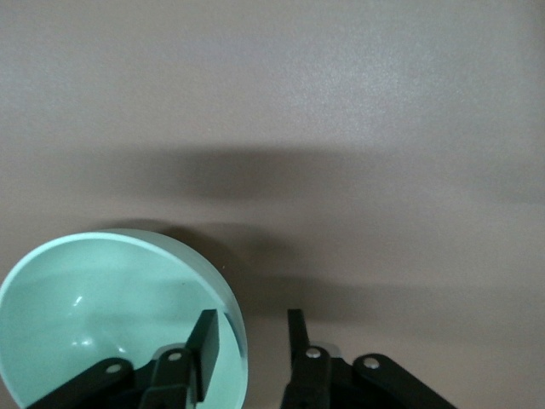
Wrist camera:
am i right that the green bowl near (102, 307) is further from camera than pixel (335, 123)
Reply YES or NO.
YES

